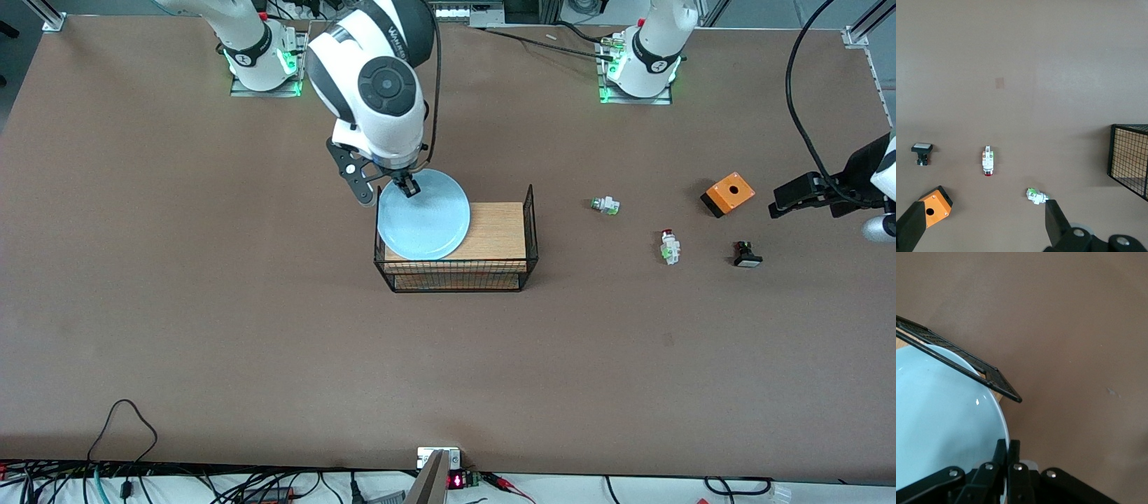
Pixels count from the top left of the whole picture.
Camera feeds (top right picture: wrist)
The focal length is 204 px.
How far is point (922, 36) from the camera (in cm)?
53.8
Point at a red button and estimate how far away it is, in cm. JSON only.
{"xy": [988, 161], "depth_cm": 56.0}
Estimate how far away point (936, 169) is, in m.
0.595
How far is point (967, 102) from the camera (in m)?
0.568
